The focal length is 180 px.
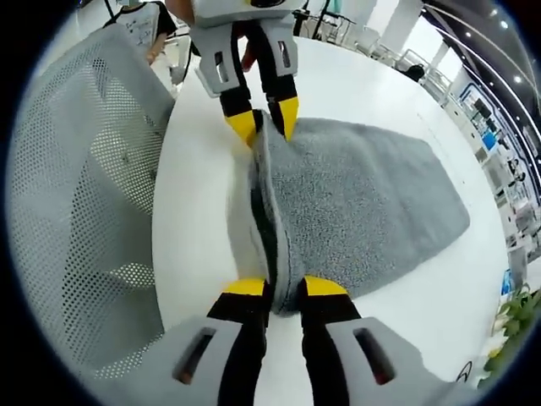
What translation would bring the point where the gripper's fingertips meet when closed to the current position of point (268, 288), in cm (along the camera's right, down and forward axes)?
(-1.8, 0.1, -2.7)

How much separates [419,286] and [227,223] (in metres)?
0.218

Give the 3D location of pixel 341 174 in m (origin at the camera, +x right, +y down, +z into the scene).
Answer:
(0.062, -0.023, 0.171)

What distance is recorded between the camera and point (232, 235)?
134 millimetres

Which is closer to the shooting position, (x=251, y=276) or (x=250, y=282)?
(x=250, y=282)

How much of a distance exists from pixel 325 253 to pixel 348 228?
3.2 cm

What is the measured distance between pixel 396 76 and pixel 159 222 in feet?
3.131

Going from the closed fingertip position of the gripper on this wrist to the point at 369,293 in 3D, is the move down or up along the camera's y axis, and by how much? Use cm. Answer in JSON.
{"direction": "down", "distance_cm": 3.1}

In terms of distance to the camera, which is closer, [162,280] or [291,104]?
[162,280]

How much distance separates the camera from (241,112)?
140 millimetres

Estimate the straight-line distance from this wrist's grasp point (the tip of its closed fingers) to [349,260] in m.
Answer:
0.047

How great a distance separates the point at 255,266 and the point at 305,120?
0.169 m

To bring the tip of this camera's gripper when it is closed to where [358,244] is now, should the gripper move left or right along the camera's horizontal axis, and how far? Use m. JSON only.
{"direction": "right", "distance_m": 0.057}

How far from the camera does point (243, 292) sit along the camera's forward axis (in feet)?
0.279

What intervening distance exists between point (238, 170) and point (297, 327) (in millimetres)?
144

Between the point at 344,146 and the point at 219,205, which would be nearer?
the point at 219,205

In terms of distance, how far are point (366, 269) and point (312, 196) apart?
8.0cm

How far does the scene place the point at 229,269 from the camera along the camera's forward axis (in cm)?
12.3

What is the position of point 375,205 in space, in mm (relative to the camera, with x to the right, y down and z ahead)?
(96, 7, 162)

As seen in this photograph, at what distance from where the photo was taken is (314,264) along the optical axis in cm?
12.8

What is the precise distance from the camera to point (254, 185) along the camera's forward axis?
15.1 cm

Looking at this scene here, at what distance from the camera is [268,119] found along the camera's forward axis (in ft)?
0.536

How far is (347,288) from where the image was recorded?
12.3cm

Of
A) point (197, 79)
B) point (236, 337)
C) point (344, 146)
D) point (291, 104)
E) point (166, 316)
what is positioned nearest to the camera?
point (236, 337)

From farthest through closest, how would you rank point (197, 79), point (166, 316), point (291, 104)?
1. point (197, 79)
2. point (291, 104)
3. point (166, 316)

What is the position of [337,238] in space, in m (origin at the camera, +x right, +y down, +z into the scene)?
(0.048, 0.033, 0.141)

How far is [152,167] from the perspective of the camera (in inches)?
5.86
